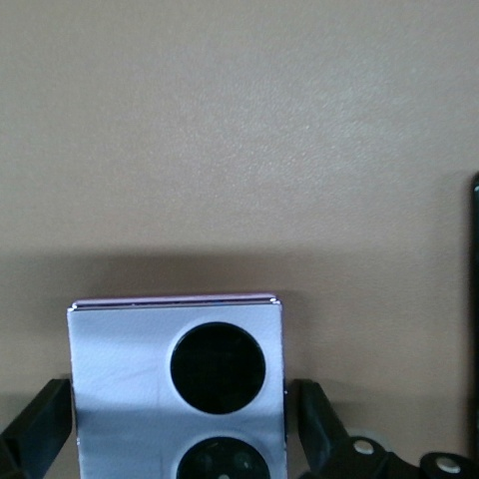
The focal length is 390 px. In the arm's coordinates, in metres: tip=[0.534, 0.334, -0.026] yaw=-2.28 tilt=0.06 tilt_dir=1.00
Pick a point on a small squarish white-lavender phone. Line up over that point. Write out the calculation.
Small squarish white-lavender phone: pixel (178, 384)
Going straight down, the gripper lands at: (186, 390)
Offset right in the image ≈ 0.002 m
Offset up in the image ≈ 0.018 m
Image right, in the arm's axes = (cos(yaw), sin(yaw)) = (cos(-2.28), sin(-2.28)) = (-0.651, -0.759)
Image up, in the arm's axes = (-sin(yaw), cos(yaw)) = (0.759, -0.651)
Move = offset right * image right + offset up * image up = 0.002 * (-0.651, -0.759) + 0.018 * (0.759, -0.651) = (0.012, -0.013) m
Goal = tip + move = (0.534, 0.334) + (0.012, -0.013) = (0.546, 0.321) m
Length of the move = sqrt(0.012^2 + (-0.013)^2) = 0.018 m
Lined up already (within 0.02 m)? 0.018 < 0.02, so yes
